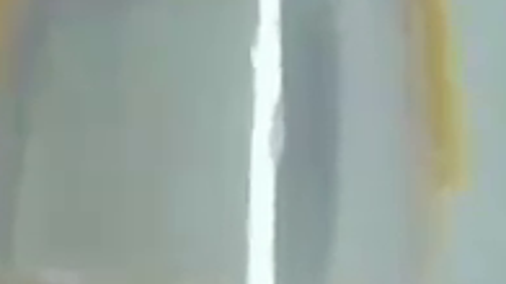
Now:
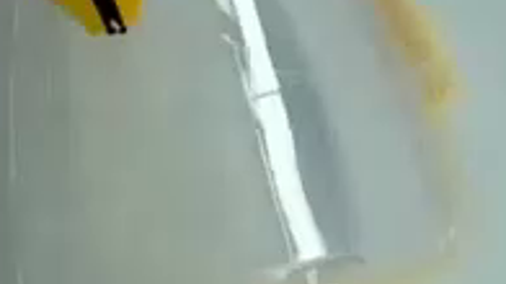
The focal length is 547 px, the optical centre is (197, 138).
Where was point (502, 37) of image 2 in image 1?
out of view
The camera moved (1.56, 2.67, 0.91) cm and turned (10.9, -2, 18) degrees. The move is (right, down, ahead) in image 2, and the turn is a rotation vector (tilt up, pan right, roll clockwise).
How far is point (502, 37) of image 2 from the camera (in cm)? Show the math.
Same point in image 1: out of view, so can't triangulate
Depth by eye ≈ 24.8 cm
